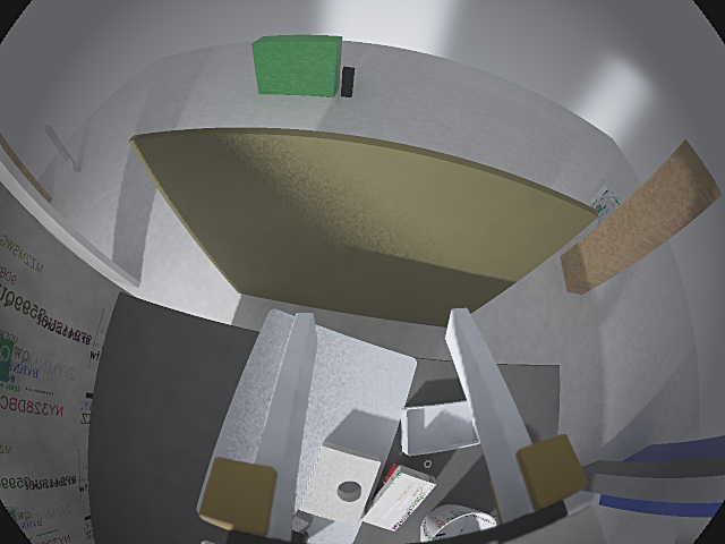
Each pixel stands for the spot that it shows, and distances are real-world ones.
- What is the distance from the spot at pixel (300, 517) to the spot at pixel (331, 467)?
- ~115 millimeters
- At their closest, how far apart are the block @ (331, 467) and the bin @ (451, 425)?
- ~43 millimeters
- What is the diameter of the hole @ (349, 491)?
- ~39 millimeters
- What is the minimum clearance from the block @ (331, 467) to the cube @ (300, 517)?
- ~19 millimeters
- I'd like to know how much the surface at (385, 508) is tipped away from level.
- ~20 degrees
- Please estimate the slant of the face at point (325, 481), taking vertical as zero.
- ~90 degrees
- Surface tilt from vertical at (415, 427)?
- ~90 degrees
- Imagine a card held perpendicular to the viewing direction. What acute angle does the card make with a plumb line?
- ~64 degrees
